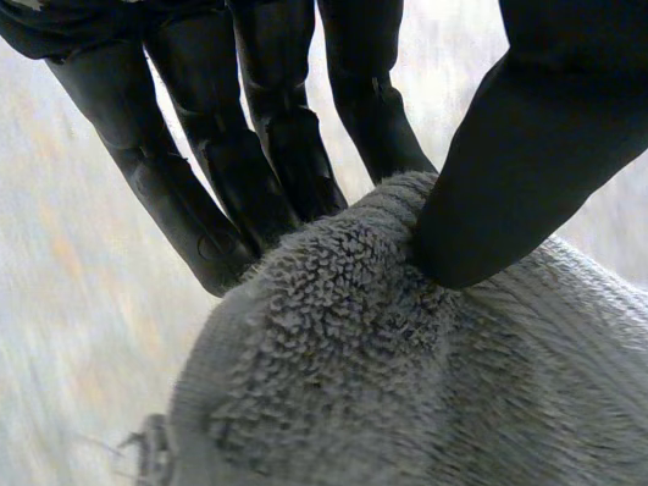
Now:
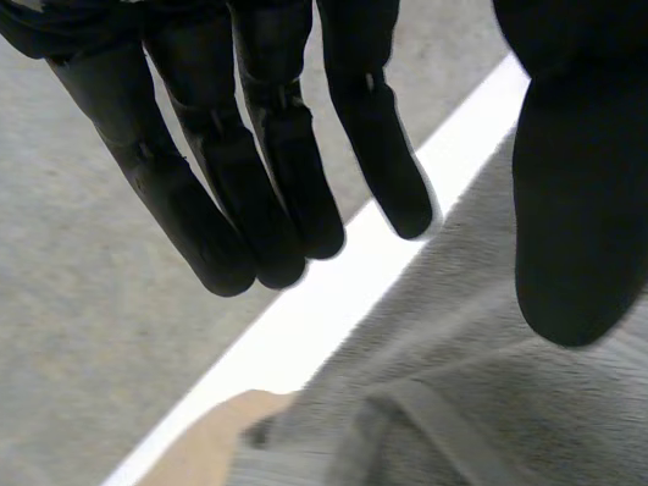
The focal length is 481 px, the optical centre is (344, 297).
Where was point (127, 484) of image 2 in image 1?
out of view
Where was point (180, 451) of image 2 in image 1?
out of view
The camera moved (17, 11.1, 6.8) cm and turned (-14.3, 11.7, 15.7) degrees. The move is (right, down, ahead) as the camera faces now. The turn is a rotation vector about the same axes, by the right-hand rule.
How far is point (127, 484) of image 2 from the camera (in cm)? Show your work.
Match in image 1: out of view, so can't triangulate
Depth ≈ 59.1 cm
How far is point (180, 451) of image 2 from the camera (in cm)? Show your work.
Match in image 1: out of view, so can't triangulate
Depth ≈ 42.7 cm
